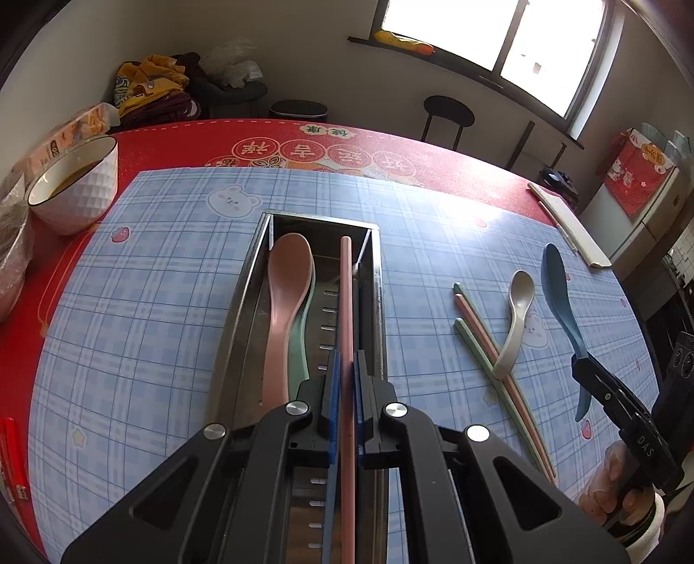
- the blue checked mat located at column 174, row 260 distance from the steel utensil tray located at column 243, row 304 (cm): 11.0
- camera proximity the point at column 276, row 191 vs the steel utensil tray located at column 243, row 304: steel utensil tray located at column 243, row 304
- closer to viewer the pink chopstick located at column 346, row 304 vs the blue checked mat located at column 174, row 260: pink chopstick
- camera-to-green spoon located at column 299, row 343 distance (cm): 16.6
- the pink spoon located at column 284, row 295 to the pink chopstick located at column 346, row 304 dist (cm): 6.5
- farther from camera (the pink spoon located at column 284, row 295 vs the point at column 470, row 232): point at column 470, row 232
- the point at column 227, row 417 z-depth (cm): 13.2
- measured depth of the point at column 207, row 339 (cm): 17.4
